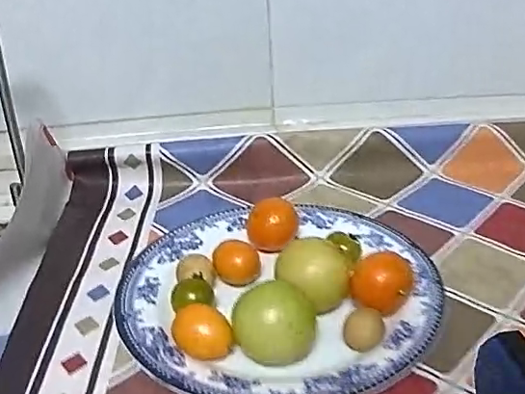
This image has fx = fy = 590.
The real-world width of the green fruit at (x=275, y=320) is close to 0.05 m.
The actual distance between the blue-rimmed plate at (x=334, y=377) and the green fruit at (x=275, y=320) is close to 0.05 m.
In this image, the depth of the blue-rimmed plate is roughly 0.32 m.
